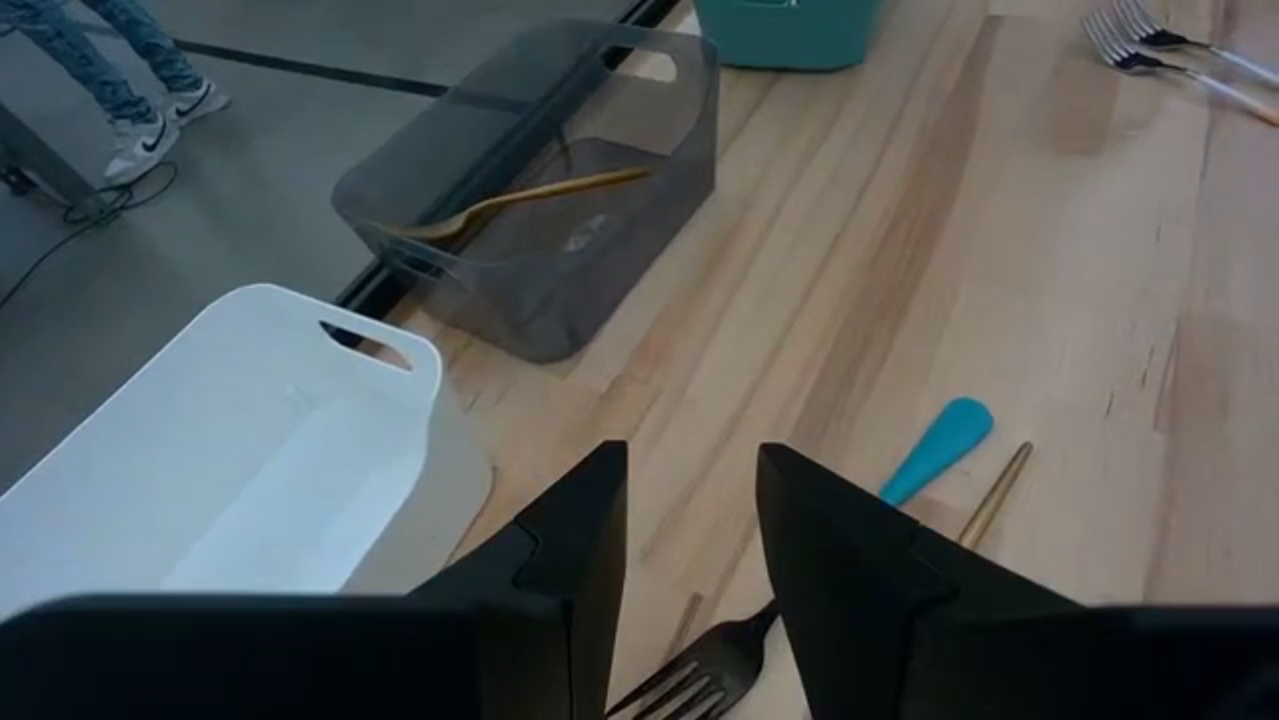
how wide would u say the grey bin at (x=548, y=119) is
213 millimeters
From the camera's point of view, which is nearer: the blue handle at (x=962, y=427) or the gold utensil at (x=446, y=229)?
the blue handle
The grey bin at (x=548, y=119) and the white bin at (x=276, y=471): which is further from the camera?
the grey bin
